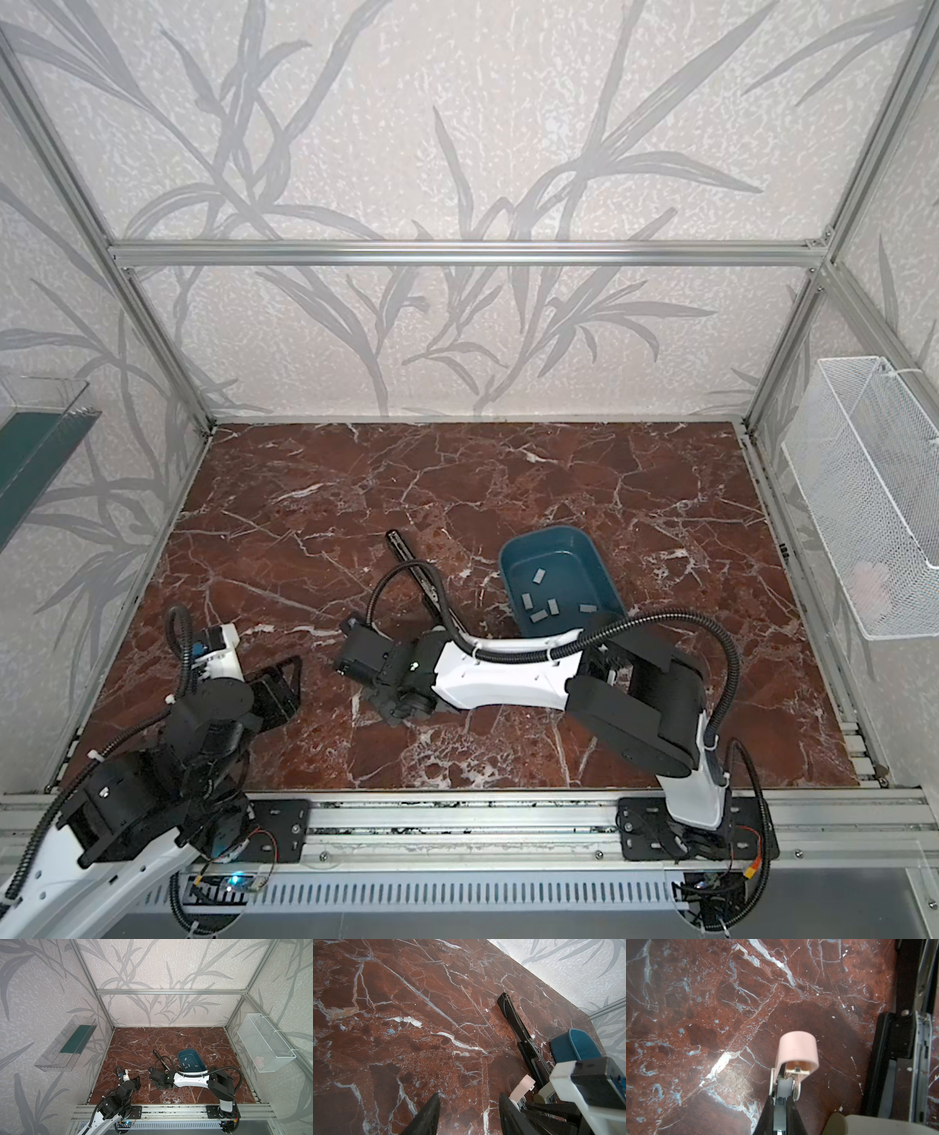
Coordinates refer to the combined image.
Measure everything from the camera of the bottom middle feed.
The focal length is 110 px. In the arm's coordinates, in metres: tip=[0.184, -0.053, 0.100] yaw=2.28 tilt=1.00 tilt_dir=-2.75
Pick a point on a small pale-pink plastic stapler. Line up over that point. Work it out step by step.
Small pale-pink plastic stapler: at (523, 1086)
Spot straight below the gripper: (441, 1097)
Gap right in the image ≈ 0.117 m
Gap up in the image ≈ 0.014 m
Image right, in the arm's axes = (cos(yaw), sin(yaw)) = (cos(2.28), sin(2.28)) = (-0.651, 0.759)
Image up, in the arm's axes = (-sin(yaw), cos(yaw)) = (-0.759, -0.651)
Move = gap right * image right + gap up * image up = 0.117 * (-0.651, 0.759) + 0.014 * (-0.759, -0.651) = (-0.087, 0.080) m
Target = tip + move = (0.184, -0.053) + (-0.087, 0.080) = (0.097, 0.027) m
Distance to move = sqrt((-0.087)^2 + 0.080^2) = 0.118 m
Lined up before moving (within 0.02 m)? 0.118 >= 0.02, so no
